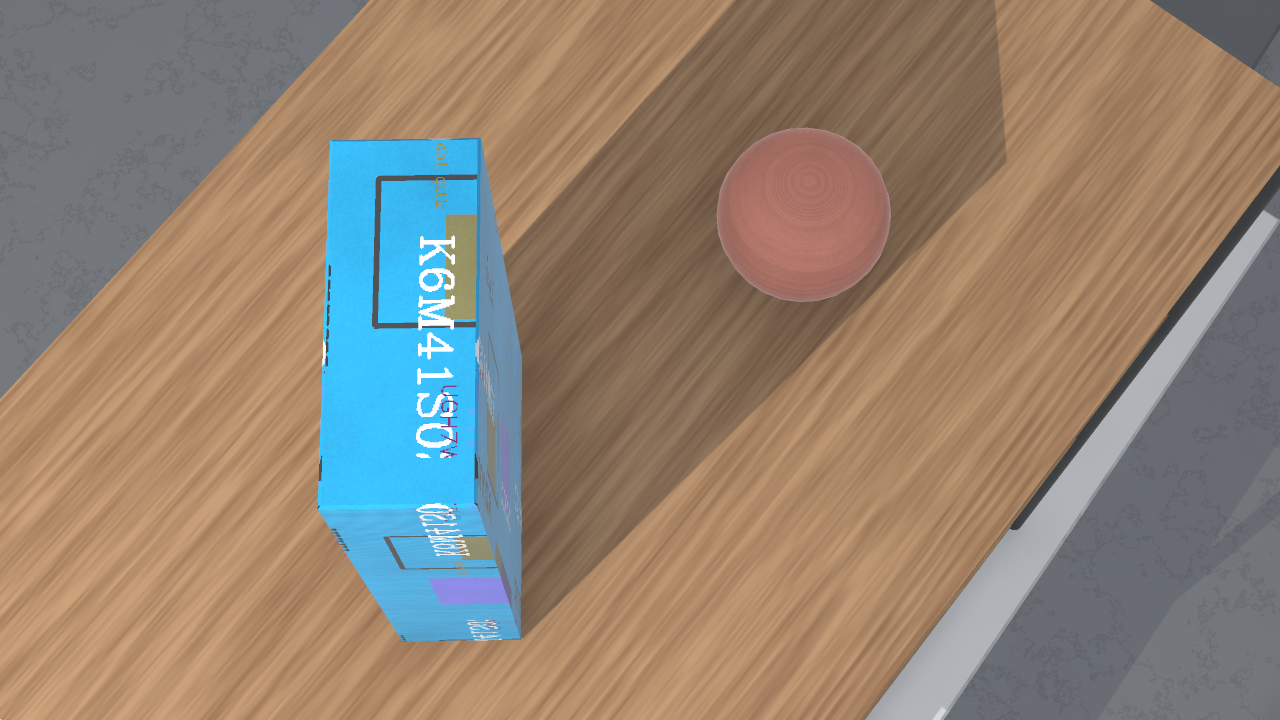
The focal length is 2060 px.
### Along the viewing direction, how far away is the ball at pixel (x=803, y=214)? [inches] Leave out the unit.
25.4

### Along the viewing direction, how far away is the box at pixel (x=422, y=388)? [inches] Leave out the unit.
19.5

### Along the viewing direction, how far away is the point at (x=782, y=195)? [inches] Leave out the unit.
25.5

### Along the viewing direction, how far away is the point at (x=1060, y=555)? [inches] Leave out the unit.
83.7

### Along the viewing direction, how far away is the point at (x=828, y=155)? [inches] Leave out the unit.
25.7

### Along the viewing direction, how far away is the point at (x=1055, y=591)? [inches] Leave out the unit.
83.2

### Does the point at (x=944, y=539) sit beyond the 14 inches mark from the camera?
Yes

